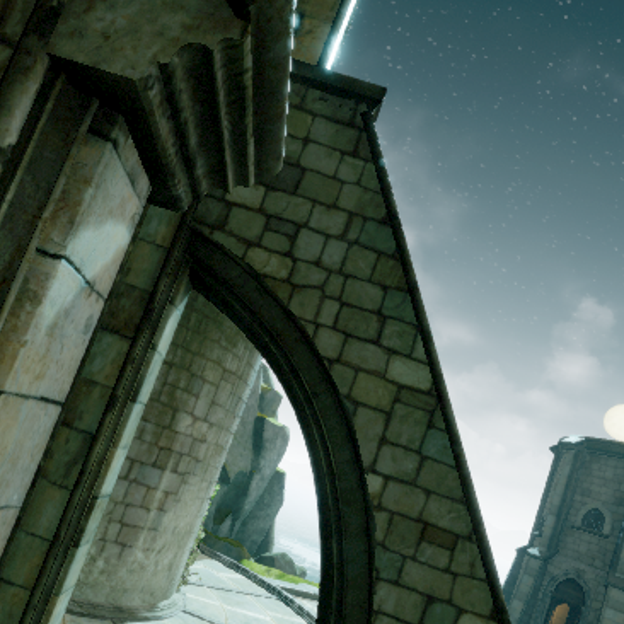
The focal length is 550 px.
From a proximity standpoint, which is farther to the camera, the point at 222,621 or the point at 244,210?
the point at 222,621

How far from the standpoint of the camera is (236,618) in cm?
1177

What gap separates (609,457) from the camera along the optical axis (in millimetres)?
25749

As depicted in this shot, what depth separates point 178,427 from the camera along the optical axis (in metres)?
10.1

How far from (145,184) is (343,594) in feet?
14.1

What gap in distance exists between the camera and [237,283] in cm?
559

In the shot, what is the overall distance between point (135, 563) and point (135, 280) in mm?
6701

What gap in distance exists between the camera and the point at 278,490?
75.9 ft

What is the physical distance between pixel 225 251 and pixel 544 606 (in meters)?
25.6

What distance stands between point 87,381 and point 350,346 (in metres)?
2.60

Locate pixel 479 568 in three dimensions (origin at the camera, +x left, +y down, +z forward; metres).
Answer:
(-1.54, 2.40, 5.02)

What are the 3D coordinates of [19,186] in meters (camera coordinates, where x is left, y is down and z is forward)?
(0.84, -0.36, 1.53)

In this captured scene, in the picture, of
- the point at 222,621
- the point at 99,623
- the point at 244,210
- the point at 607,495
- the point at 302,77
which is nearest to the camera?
the point at 244,210

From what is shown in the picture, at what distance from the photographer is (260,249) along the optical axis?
5644mm

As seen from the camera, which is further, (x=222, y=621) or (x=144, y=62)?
(x=222, y=621)

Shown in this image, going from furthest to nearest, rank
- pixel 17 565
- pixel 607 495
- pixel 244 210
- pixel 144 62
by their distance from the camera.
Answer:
1. pixel 607 495
2. pixel 244 210
3. pixel 17 565
4. pixel 144 62

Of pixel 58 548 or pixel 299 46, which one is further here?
pixel 299 46

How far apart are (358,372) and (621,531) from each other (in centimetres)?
2397

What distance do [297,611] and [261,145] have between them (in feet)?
49.5

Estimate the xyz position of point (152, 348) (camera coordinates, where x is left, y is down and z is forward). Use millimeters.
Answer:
(1629, 381, 5365)

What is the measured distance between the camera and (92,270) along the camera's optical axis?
1.83 metres

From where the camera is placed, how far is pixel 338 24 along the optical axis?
6.34 meters

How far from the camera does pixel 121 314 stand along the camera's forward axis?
5.27 meters
